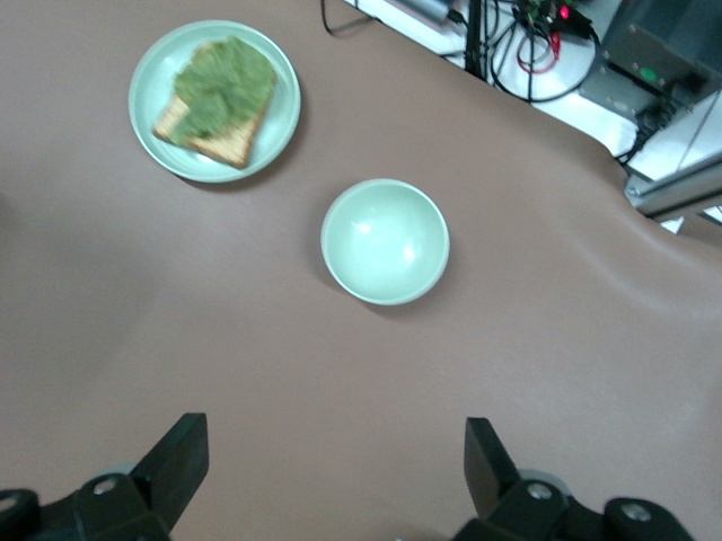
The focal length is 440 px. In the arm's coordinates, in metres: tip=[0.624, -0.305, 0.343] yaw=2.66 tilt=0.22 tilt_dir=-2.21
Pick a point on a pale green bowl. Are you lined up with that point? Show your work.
Pale green bowl: at (385, 239)
Going straight down, the gripper lands at: (346, 368)
Gap right in the picture: about 0.048 m
Gap up in the picture: about 0.148 m
Picture right, in the arm's axes = (cos(yaw), sin(yaw)) = (cos(2.66), sin(2.66)) = (-0.886, 0.463)
Picture up, in the arm's axes = (-sin(yaw), cos(yaw)) = (-0.463, -0.886)
Move = gap right * picture right + gap up * picture up = 0.048 * (-0.886, 0.463) + 0.148 * (-0.463, -0.886) = (-0.111, -0.109) m
Target = tip + move = (0.624, -0.305) + (-0.111, -0.109) = (0.513, -0.414) m
Distance to move = sqrt((-0.111)^2 + (-0.109)^2) = 0.156 m
Lined up (within 0.02 m)? 0.156 >= 0.02, so no
